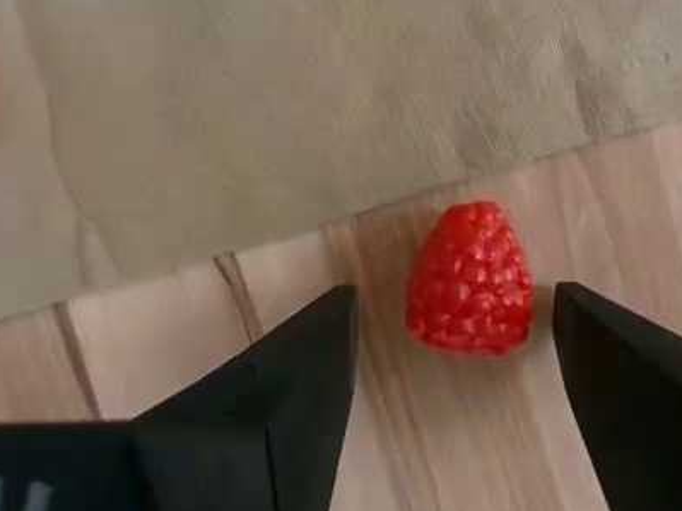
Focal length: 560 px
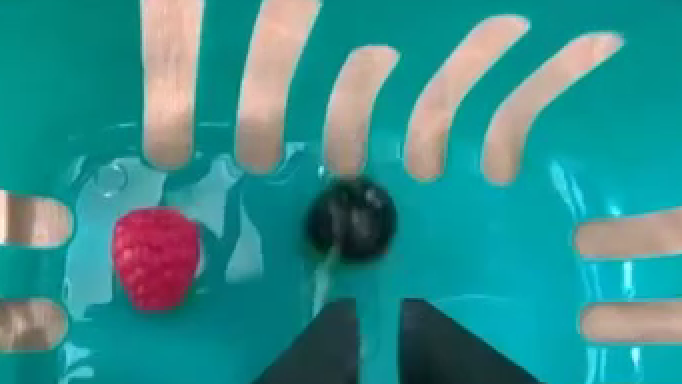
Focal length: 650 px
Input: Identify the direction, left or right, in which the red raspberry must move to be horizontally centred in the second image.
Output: Right.
